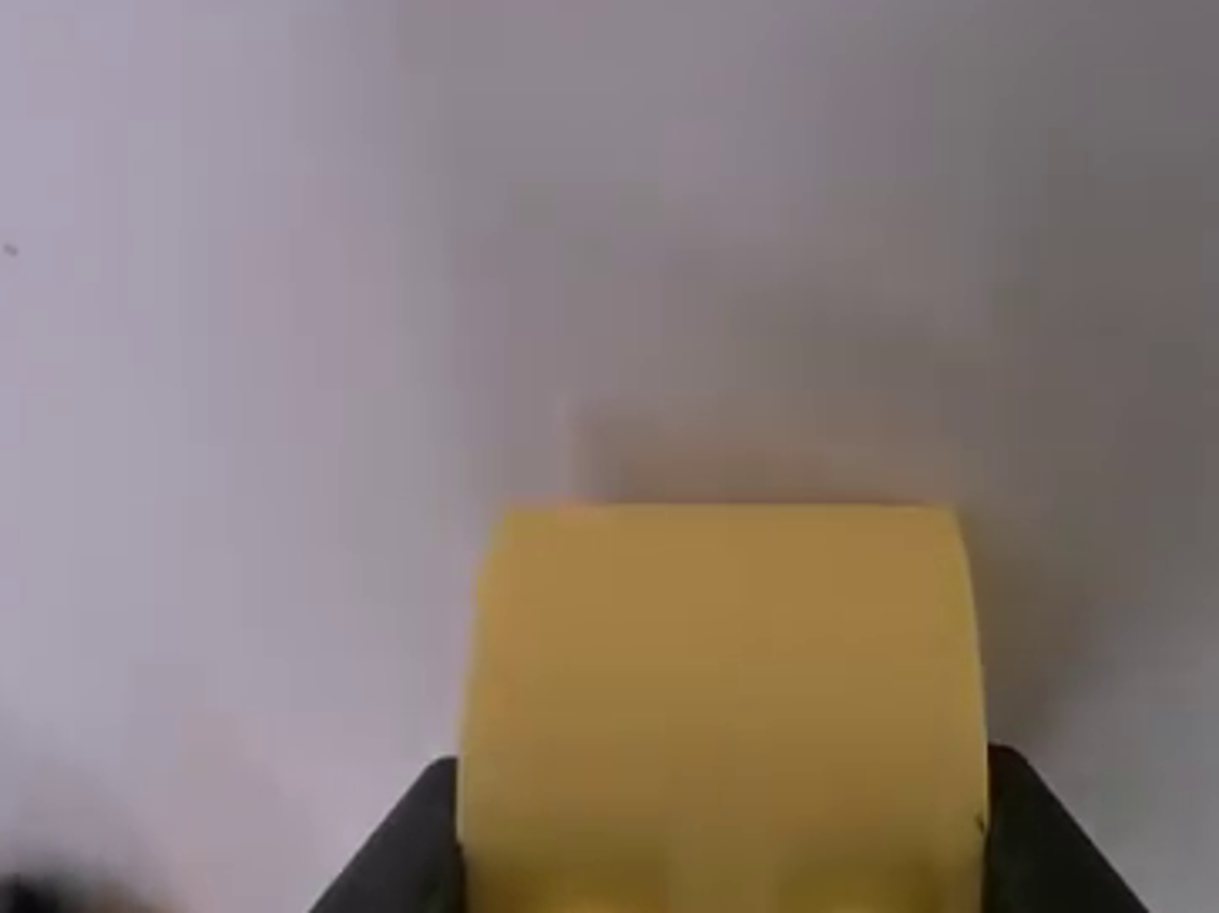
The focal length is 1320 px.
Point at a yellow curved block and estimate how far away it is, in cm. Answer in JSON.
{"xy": [723, 780], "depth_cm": 7.7}
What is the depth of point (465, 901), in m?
0.077
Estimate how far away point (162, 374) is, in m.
0.109
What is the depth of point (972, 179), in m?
0.080
